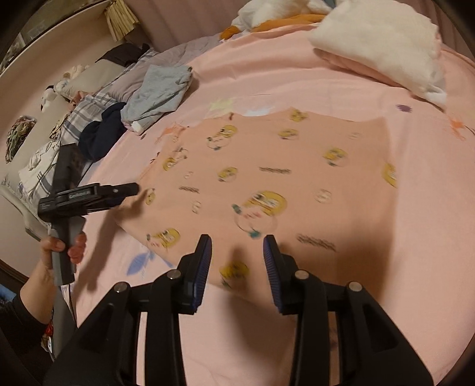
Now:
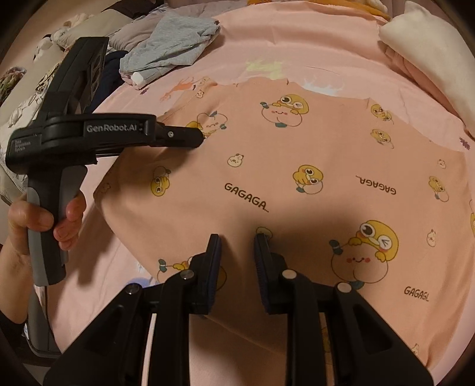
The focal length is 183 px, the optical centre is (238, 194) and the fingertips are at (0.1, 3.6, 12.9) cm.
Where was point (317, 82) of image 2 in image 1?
[256, 107]
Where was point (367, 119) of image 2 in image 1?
[284, 124]
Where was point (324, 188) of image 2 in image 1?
[236, 178]
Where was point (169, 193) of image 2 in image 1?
[157, 200]
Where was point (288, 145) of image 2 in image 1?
[220, 160]
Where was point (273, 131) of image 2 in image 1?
[212, 153]
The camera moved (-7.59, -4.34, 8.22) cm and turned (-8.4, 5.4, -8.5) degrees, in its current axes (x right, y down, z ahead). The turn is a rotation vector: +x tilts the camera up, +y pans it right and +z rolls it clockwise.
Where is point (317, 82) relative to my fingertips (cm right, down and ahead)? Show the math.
Same point in image 1: (256, 107)
Lens distortion: too large to triangulate
Depth by eye ≈ 18.9 cm
Right of the camera ≈ 10.3 cm
Down from the camera ≈ -14.5 cm
From the fingertips = (right, down, depth) - fingertips = (10.3, -14.5, 18.9) - (0.1, 3.6, 12.9) = (10.2, -18.1, 6.0) cm
Is that point where the fingertips would close? no
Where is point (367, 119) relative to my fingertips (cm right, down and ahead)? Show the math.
Same point in image 1: (284, 124)
Lens distortion: too large to triangulate
Depth by eye ≈ 14.3 cm
Right of the camera ≈ 13.4 cm
Down from the camera ≈ -7.8 cm
From the fingertips = (right, down, depth) - fingertips = (13.4, -7.8, 14.3) - (0.1, 3.6, 12.9) = (13.3, -11.4, 1.4) cm
Is that point where the fingertips would close? no
